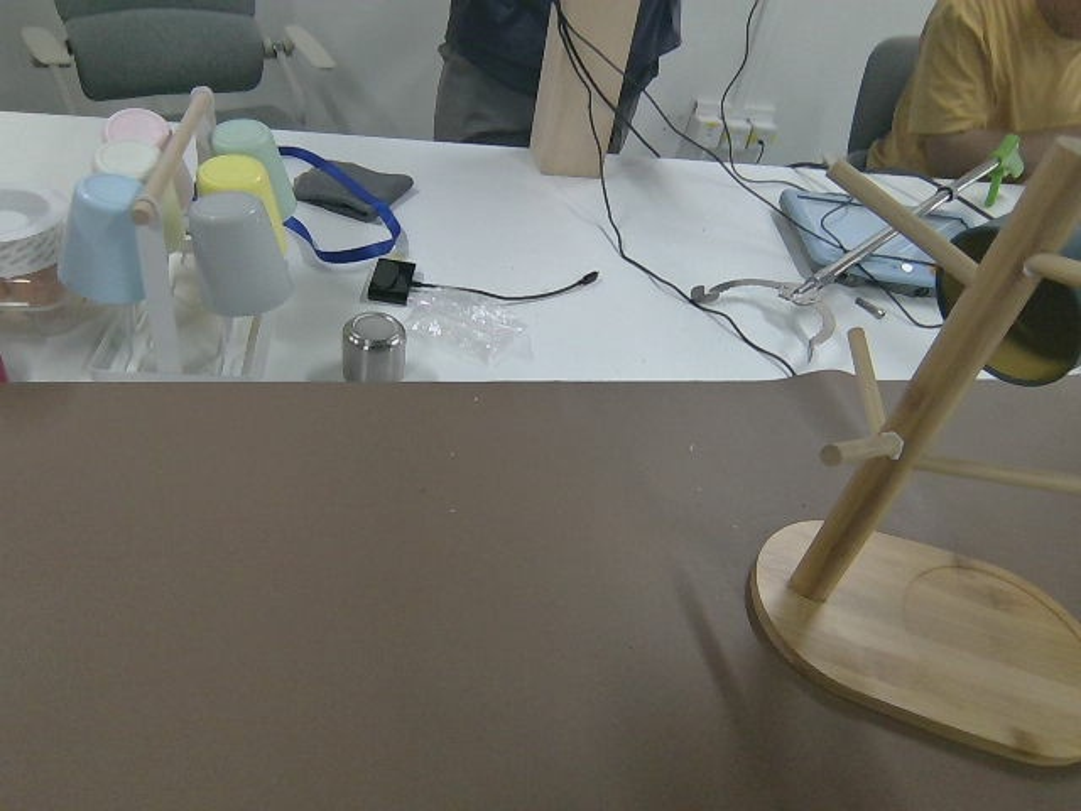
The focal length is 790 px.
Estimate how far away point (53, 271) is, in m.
0.66
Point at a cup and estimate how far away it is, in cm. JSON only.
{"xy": [98, 249], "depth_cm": 58.8}
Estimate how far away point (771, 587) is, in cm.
47.8
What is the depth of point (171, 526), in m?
0.45
